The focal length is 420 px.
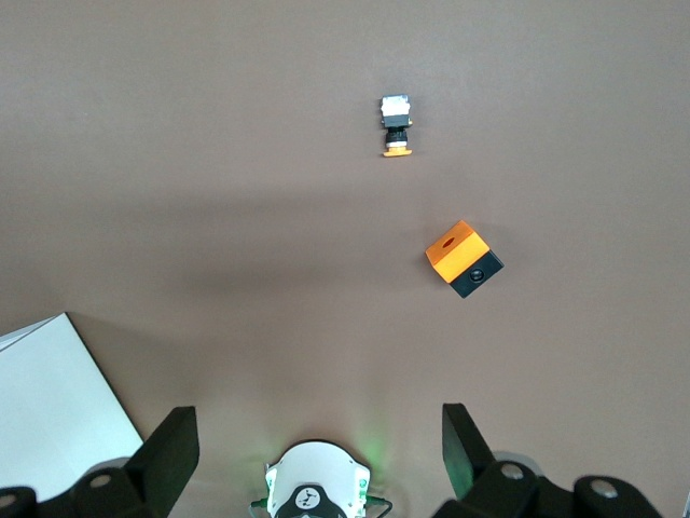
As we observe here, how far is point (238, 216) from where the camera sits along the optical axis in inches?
24.16

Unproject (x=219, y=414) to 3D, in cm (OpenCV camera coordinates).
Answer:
(-22.3, 26.8, 72.2)

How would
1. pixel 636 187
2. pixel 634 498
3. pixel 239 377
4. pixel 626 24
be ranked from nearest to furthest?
pixel 634 498 < pixel 626 24 < pixel 636 187 < pixel 239 377

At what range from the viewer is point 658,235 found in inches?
23.63

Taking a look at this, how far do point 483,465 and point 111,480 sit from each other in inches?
3.84

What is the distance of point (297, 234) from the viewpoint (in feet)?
2.033

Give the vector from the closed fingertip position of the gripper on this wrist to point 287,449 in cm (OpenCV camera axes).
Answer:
(-9.7, 27.7, 57.7)

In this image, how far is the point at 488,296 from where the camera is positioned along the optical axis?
639 millimetres

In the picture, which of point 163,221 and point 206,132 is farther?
point 163,221

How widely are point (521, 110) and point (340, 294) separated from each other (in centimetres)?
36.3

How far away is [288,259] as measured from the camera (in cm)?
63.2

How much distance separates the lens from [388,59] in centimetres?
54.3

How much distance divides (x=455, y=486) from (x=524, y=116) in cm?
54.0

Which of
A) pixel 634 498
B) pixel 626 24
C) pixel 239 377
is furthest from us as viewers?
pixel 239 377

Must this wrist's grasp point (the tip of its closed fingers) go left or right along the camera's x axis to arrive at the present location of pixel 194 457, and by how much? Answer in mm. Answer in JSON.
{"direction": "left", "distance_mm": 45}

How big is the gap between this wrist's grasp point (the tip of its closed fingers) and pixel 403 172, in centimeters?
47.0

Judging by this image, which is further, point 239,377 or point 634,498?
point 239,377

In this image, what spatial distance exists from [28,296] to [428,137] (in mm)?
669

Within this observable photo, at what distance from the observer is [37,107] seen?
1.888 feet

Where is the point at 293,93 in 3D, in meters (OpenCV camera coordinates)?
(-0.073, -0.225, 0.560)

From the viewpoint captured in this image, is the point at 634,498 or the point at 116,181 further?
the point at 116,181

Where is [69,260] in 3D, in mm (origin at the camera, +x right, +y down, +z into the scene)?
(-432, 0, 643)

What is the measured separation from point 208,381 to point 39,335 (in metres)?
0.256

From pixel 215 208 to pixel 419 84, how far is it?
0.336 meters

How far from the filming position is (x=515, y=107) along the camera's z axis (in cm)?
55.5

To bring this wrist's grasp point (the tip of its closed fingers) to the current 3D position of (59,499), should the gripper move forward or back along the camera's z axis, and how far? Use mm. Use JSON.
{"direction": "back", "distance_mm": 56}

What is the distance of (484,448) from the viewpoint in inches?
4.60
